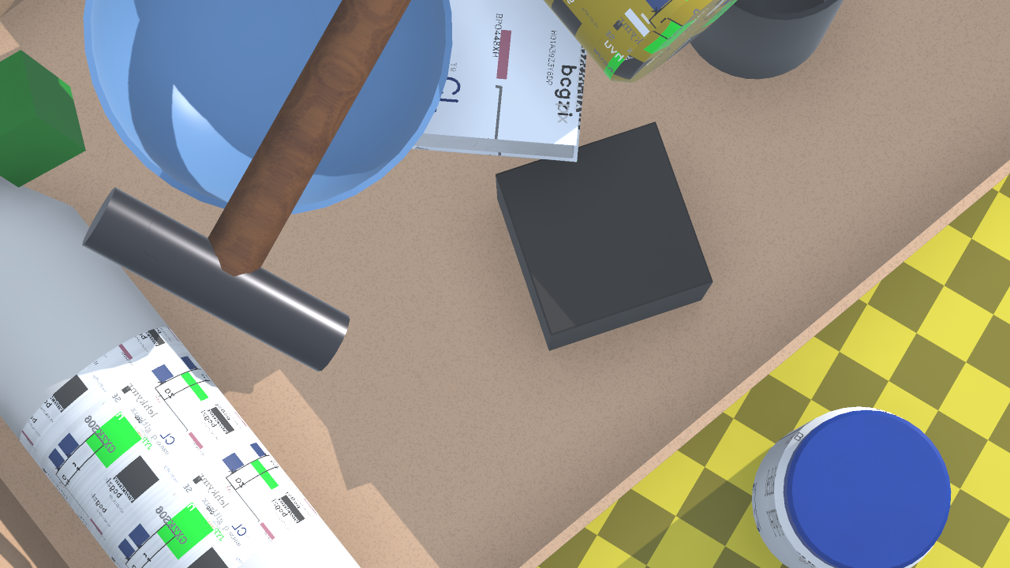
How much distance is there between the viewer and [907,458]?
2.608 ft

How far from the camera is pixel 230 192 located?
0.79m

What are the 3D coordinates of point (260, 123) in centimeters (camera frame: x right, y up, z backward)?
(-11.3, 7.4, -83.3)

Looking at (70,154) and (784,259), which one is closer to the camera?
(70,154)

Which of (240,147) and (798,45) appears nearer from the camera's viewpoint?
(240,147)

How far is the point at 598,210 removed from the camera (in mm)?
860

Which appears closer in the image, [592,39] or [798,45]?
[592,39]

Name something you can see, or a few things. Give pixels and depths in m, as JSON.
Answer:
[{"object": "box", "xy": [603, 237], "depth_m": 0.858}, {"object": "cube", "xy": [35, 120], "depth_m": 0.827}]

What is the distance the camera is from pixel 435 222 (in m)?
0.92

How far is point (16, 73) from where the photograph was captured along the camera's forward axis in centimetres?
83.8

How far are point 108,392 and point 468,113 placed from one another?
20.8cm

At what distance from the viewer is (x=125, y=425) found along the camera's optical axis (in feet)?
2.68

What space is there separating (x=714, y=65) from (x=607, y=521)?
24.0cm

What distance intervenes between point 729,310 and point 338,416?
204 mm

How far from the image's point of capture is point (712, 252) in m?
0.92

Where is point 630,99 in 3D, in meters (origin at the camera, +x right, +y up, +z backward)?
(0.065, 0.095, -0.930)

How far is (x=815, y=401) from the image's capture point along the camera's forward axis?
2.974 feet

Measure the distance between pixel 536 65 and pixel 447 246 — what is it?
123mm
